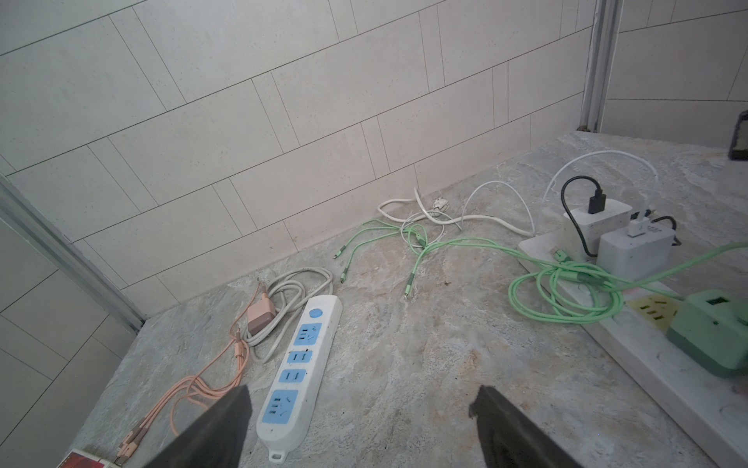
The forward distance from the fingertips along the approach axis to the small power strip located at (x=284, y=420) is 10cm.
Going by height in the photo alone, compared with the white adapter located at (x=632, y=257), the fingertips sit lower.
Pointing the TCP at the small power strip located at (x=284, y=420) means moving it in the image down.
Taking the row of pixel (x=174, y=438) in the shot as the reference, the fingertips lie above it.
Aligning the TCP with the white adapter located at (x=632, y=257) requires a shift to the right.
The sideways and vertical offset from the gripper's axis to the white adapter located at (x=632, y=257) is 26cm right and 4cm down.
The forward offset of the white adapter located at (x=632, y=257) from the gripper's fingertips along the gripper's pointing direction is 16cm.
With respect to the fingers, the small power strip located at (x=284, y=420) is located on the left.
